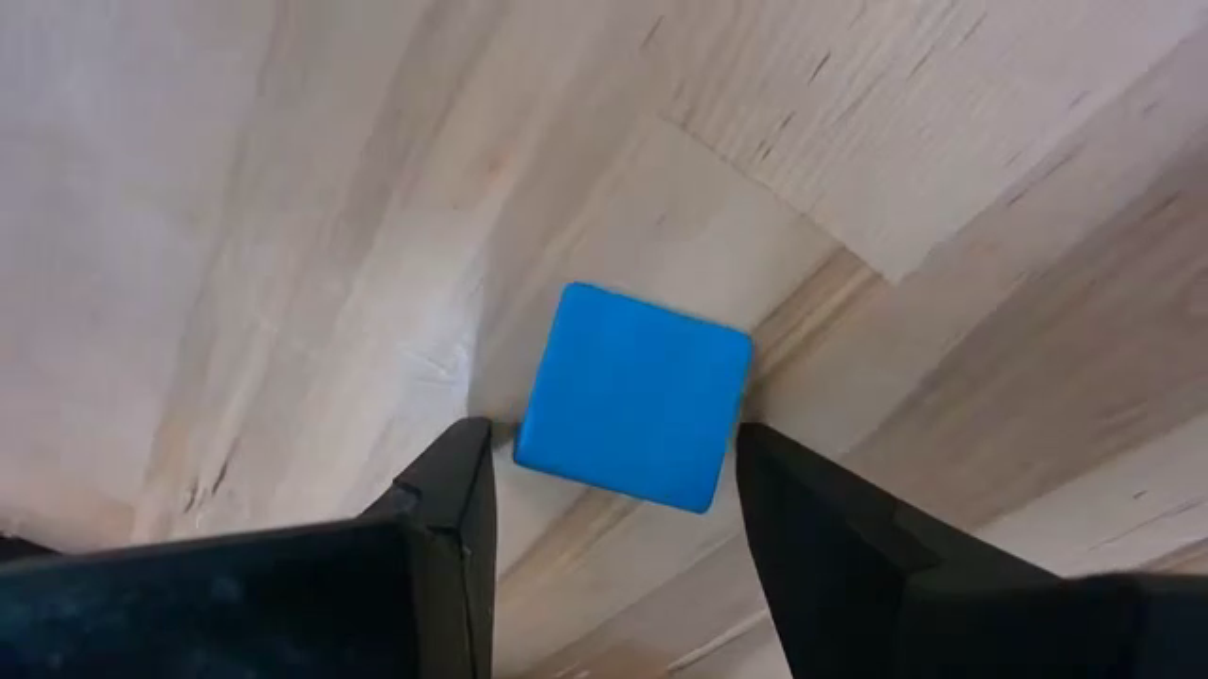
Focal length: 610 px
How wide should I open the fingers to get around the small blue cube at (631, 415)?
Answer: Close to 3.1 centimetres.
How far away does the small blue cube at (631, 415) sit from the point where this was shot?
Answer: I'd estimate 9.3 centimetres.
